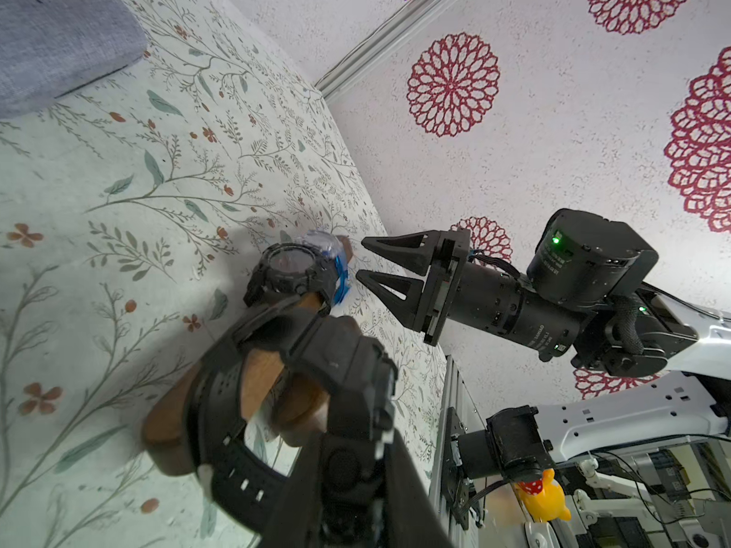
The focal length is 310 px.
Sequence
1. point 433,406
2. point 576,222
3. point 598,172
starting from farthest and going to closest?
1. point 598,172
2. point 433,406
3. point 576,222

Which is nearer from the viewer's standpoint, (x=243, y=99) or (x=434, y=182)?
(x=243, y=99)

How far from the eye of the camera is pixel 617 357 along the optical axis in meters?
0.25

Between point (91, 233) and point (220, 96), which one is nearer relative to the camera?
point (91, 233)

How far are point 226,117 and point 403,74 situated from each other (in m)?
0.59

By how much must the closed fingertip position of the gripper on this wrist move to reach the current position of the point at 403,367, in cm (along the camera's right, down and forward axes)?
(6.1, 9.1, 40.2)

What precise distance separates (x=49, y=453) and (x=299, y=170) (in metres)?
0.36

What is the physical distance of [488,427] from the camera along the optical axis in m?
0.53

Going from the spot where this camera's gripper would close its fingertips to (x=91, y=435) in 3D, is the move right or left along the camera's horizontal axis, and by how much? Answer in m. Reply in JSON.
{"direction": "left", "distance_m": 0.121}

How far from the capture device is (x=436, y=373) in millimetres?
640

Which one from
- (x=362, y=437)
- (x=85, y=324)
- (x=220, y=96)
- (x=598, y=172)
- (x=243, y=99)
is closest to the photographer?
(x=362, y=437)

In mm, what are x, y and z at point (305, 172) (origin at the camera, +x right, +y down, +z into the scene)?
(-85, -134, 431)

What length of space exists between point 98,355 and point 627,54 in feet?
3.09

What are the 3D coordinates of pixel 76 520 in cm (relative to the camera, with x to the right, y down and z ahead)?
(-11.7, 9.4, 12.3)

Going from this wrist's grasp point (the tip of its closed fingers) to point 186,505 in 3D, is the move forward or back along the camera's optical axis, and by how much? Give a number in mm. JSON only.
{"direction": "forward", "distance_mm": 62}

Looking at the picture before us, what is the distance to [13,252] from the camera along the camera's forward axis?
0.447 ft

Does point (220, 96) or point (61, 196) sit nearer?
point (61, 196)

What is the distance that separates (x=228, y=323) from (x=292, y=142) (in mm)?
295

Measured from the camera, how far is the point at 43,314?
0.450 feet

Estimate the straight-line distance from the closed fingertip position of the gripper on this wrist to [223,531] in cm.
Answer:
13.3

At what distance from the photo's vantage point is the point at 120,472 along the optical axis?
140mm

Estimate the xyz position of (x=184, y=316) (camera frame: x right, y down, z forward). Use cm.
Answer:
(-11.6, 2.5, 19.5)

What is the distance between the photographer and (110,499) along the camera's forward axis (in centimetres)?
13.4

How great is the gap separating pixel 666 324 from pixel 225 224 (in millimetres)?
373

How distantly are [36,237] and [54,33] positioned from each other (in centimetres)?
11.0

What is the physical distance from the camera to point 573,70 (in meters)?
0.66

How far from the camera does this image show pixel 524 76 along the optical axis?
69.1cm
